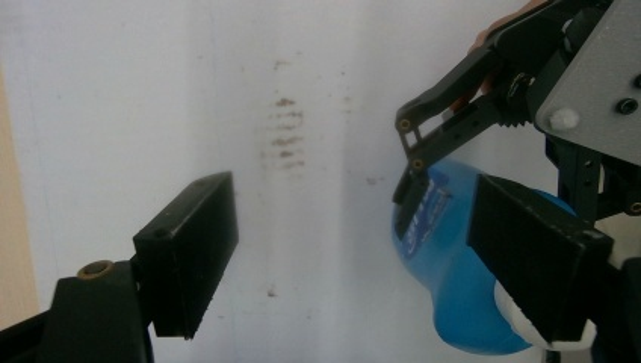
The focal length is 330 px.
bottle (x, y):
(454, 301)
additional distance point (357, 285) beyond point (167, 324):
9.1 in
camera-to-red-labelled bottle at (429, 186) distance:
not in frame
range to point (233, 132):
11.6 in
